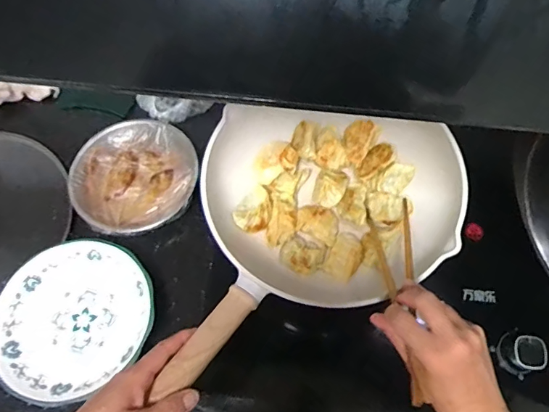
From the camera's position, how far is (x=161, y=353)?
0.428m

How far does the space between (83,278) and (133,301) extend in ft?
0.263

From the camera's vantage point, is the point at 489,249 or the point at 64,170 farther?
the point at 64,170

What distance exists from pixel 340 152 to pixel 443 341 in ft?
1.034

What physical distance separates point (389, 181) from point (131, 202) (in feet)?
1.248

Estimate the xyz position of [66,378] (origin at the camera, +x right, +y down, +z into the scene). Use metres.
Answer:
(-0.258, 0.217, 0.590)

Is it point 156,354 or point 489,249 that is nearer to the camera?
point 156,354

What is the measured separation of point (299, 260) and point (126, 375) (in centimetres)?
23.1

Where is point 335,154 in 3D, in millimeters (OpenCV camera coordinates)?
(86, -72, 607)

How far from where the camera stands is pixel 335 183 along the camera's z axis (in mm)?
592

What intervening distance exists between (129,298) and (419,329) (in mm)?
412

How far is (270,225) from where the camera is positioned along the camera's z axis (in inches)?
22.55

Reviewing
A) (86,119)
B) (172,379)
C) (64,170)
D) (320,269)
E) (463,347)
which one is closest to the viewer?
(463,347)

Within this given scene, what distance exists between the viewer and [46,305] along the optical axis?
0.630m

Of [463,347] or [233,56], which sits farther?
[233,56]

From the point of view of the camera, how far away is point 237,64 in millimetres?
744

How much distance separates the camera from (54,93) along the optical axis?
2.550 feet

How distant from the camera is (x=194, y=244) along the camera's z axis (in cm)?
67.4

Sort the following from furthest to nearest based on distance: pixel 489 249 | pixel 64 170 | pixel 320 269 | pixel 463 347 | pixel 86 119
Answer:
pixel 86 119 → pixel 64 170 → pixel 489 249 → pixel 320 269 → pixel 463 347

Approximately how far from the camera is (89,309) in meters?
0.629

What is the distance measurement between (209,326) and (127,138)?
1.278 ft

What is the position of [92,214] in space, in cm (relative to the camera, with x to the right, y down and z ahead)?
(-26.3, 1.2, 67.8)

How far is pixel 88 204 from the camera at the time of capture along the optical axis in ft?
2.239
